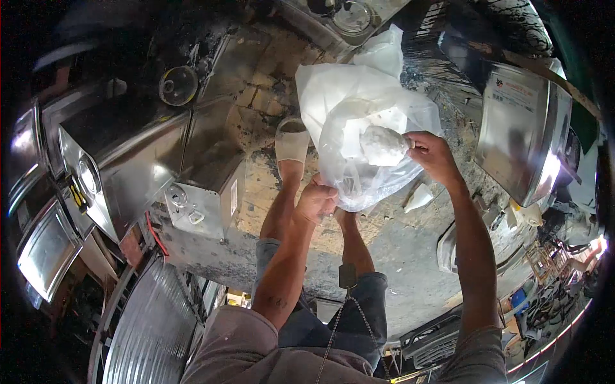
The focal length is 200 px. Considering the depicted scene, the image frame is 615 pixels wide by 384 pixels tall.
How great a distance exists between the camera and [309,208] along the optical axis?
0.393 meters

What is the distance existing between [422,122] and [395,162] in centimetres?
19.8

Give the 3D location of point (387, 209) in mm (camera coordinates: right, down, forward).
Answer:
(379, 94, 908)

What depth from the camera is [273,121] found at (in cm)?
71.7

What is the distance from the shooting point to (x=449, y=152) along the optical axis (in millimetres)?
323

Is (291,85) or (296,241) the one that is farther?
(291,85)

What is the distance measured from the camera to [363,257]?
0.675 meters

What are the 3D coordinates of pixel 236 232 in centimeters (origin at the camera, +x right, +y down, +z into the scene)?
(-41.5, 24.2, 104.9)

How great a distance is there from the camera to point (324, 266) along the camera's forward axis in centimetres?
120.0

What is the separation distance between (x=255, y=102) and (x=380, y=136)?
20.25 inches

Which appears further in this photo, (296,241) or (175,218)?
(175,218)

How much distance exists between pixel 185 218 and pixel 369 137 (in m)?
0.655

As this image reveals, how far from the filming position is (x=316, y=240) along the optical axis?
3.516 feet

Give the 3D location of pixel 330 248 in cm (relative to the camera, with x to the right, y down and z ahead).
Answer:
(12.1, 33.9, 110.2)

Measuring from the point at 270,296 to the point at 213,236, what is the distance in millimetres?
427

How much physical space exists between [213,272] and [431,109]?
5.426 feet

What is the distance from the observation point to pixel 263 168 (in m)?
0.824

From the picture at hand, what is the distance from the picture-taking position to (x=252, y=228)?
100.8 centimetres

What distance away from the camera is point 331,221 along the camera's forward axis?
973 mm

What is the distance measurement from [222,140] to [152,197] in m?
0.741
